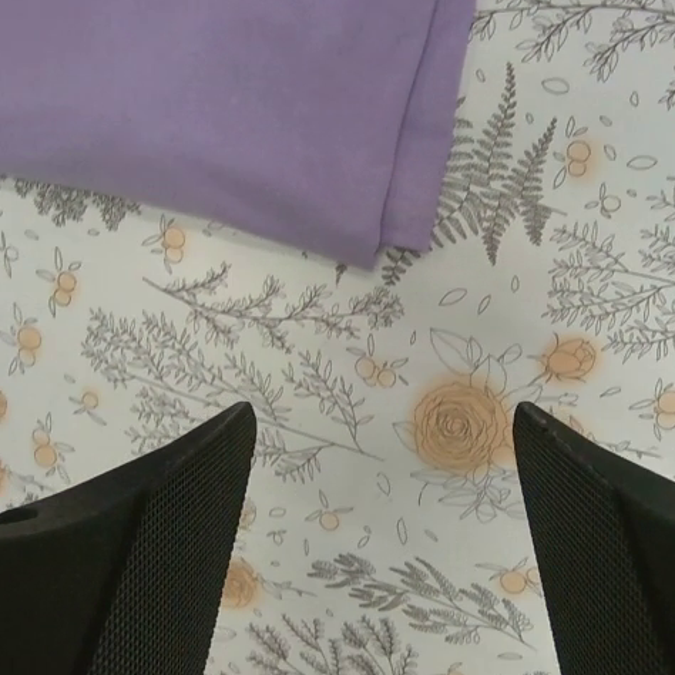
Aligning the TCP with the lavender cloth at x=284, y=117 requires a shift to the left.
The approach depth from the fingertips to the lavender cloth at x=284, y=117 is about 123 millimeters.
